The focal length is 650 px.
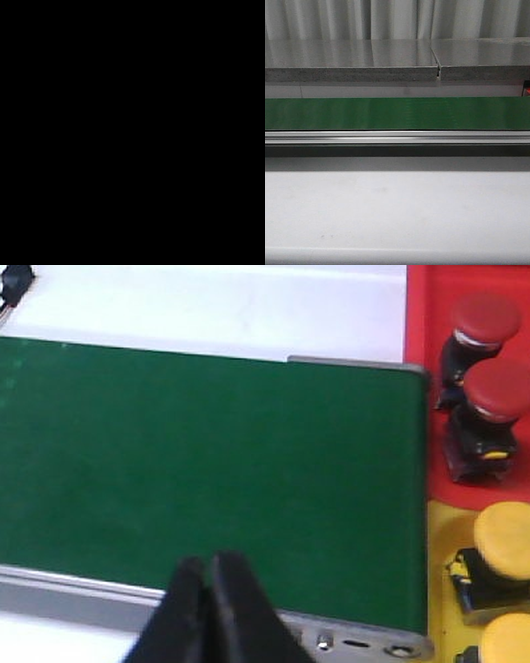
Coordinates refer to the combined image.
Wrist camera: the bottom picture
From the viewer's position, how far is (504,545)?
0.308 m

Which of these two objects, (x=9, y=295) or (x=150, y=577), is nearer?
(x=150, y=577)

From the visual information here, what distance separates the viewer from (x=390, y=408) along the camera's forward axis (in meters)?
0.360

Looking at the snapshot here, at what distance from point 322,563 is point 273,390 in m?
0.105

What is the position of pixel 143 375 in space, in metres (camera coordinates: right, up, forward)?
(-0.071, 0.051, 0.374)

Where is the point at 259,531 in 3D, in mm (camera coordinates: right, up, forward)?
(-3, -33, 322)

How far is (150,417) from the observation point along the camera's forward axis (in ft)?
1.176

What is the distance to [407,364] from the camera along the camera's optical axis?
0.374 metres

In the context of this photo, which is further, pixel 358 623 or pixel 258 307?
pixel 258 307

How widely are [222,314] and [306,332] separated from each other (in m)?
0.066

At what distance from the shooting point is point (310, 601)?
0.994 ft

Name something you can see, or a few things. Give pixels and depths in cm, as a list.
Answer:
- long green conveyor belt (104, 470): 34.0 cm
- flat bright red tray (420, 272): 47.1 cm

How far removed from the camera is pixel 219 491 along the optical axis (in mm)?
333

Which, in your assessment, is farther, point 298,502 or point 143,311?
point 143,311

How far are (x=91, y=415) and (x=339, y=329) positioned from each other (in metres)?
0.211

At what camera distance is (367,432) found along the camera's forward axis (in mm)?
352

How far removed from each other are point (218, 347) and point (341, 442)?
0.166 m

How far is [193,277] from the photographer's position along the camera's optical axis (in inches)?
20.37
